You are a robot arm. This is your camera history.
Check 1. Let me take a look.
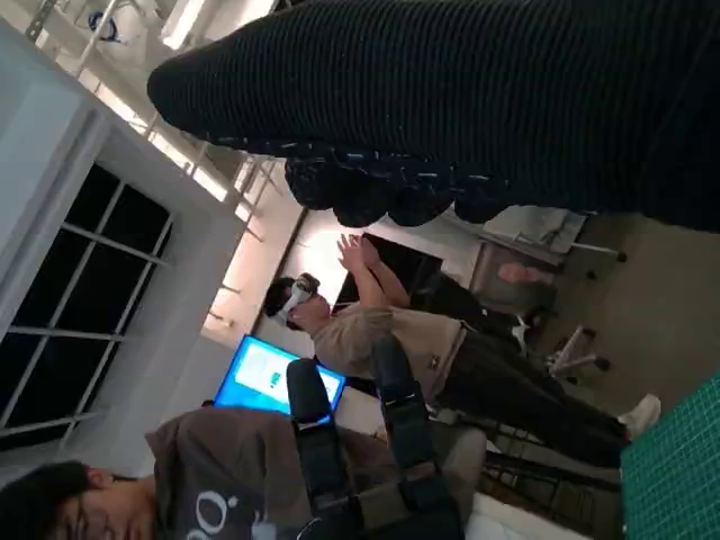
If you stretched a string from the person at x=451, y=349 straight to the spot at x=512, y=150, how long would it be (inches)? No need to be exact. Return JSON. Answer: {"result_in": 45}
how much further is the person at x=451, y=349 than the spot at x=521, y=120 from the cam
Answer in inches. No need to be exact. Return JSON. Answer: {"result_in": 44}
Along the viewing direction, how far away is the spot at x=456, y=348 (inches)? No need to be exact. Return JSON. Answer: {"result_in": 47}
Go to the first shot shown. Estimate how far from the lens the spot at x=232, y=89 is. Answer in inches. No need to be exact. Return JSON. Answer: {"result_in": 3}
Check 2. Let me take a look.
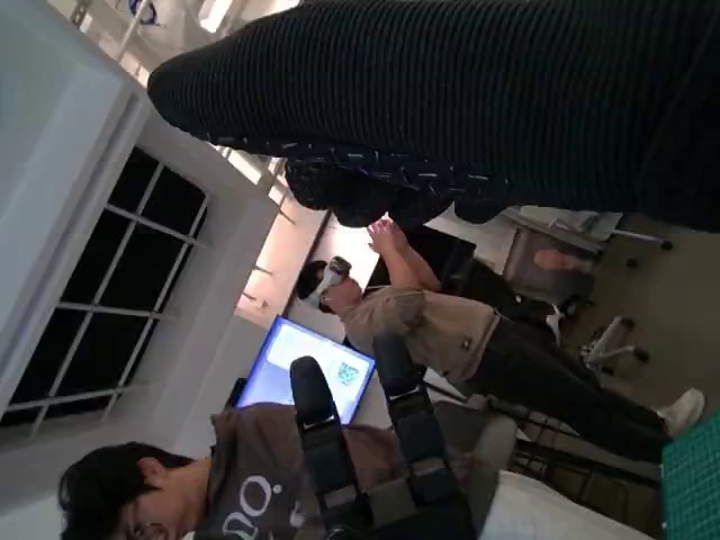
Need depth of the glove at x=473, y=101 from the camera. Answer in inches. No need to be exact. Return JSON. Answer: {"result_in": 3}
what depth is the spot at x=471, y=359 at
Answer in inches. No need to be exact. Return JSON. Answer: {"result_in": 46}
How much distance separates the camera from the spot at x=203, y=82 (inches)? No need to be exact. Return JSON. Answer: {"result_in": 3}
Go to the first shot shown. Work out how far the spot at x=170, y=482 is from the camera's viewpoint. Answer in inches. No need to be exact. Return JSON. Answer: {"result_in": 28}
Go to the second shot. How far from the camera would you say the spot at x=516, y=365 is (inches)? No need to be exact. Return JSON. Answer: {"result_in": 46}
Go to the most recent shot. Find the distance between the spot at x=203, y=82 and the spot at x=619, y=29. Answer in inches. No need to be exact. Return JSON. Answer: {"result_in": 3}
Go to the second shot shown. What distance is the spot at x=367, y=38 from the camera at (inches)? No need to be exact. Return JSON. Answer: {"result_in": 3}
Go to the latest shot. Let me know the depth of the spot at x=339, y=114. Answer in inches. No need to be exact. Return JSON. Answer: {"result_in": 3}
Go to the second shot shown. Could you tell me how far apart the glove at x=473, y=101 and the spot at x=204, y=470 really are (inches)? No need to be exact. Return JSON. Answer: {"result_in": 33}
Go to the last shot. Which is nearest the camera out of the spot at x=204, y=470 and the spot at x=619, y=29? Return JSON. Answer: {"result": "spot at x=619, y=29"}
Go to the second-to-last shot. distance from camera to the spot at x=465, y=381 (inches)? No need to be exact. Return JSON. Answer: {"result_in": 46}
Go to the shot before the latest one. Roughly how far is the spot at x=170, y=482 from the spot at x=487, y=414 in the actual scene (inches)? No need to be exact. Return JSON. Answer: {"result_in": 32}
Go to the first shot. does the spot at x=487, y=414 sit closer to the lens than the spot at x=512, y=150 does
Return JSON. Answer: {"result": false}
